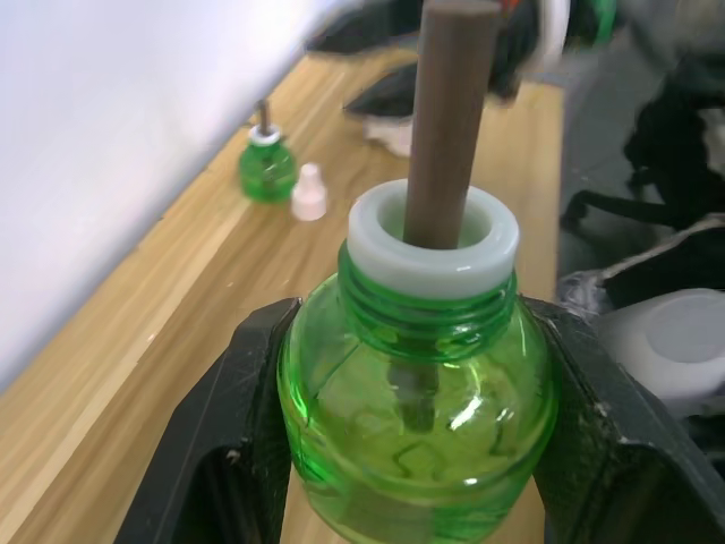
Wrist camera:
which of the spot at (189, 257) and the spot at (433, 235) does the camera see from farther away the spot at (189, 257)
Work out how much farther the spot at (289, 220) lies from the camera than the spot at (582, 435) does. about 28.1 cm
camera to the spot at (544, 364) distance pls about 7.0 cm
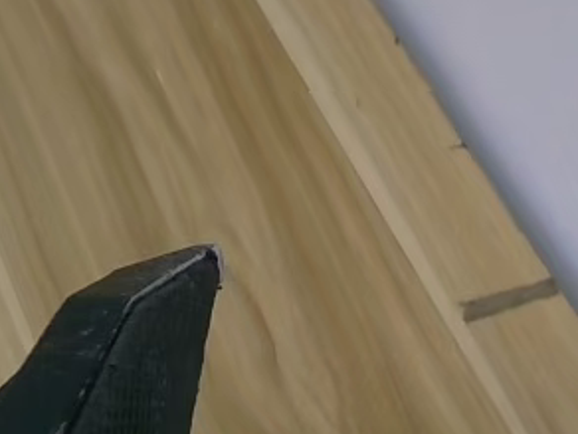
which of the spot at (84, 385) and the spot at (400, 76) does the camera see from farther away the spot at (400, 76)
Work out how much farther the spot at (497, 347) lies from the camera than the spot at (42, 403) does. about 23.4 cm
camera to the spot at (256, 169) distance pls about 32.7 cm
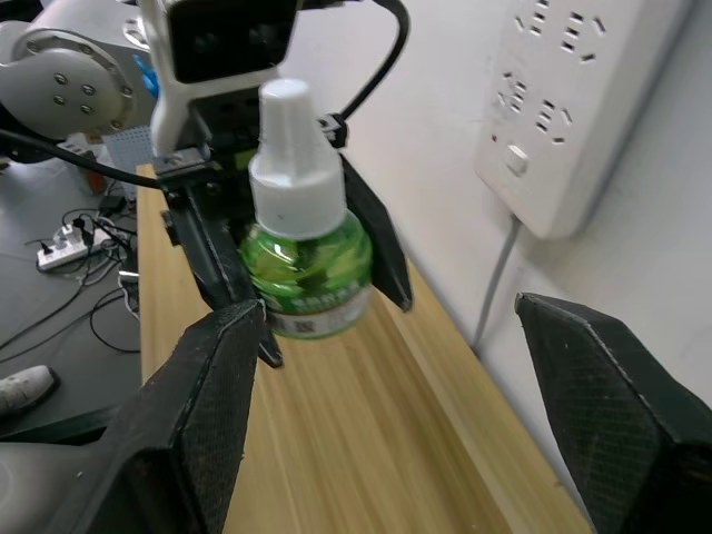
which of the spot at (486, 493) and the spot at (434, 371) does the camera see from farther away the spot at (434, 371)
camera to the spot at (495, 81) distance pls about 24.6 cm
